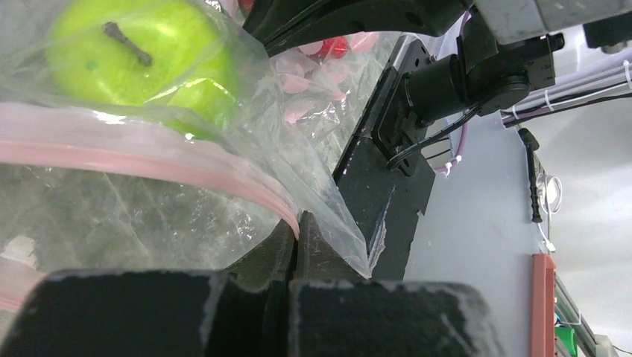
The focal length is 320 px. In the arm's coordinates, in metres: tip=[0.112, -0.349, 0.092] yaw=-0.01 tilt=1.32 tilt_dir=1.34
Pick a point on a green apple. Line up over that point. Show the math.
Green apple: pixel (137, 52)
Spot straight below the gripper: (223, 238)
Error right in the picture ≈ -0.076 m
Error up in the picture ≈ 0.080 m
Picture right, in the arm's axes = (cos(yaw), sin(yaw)) = (cos(-0.01), sin(-0.01)) = (1.000, -0.010)
Picture up, in the arm's axes = (-sin(yaw), cos(yaw)) = (0.010, 1.000)
Move = error right · picture right + error up · picture up = -0.076 · (1.000, -0.010) + 0.080 · (0.010, 1.000) = (-0.075, 0.081) m
Goal = tip + move = (0.112, -0.349) + (-0.075, 0.081) = (0.037, -0.268) m
Distance to move = √((-0.075)² + 0.081²) = 0.110 m
Lined up already (within 0.02 m)? 0.110 ≥ 0.02, so no
